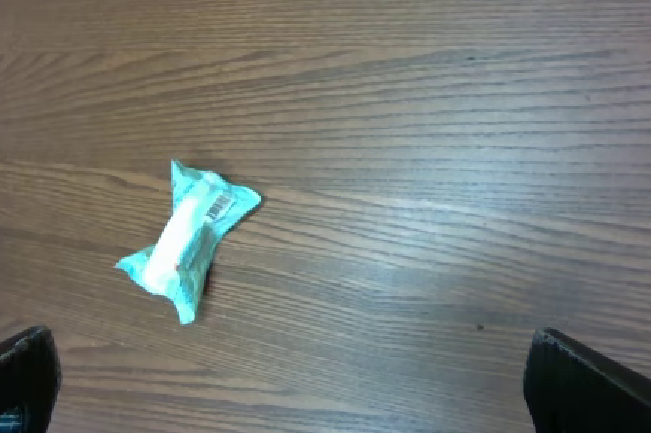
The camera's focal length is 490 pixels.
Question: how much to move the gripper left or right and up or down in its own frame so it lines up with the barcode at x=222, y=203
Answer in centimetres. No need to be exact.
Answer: Shift 6 centimetres left and 11 centimetres down.

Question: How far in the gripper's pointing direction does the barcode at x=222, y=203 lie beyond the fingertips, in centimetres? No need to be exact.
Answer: Approximately 28 centimetres.

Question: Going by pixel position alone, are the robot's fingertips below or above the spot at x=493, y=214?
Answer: The robot's fingertips appear below the spot at x=493, y=214 in the photo.

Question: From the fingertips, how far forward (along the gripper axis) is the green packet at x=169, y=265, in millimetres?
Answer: Around 247 millimetres forward.

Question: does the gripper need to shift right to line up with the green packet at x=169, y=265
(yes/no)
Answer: No.

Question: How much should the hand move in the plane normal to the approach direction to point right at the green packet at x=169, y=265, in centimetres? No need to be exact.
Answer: Go 10 centimetres left and 15 centimetres down.

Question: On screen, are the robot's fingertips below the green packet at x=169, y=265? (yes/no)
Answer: Yes.

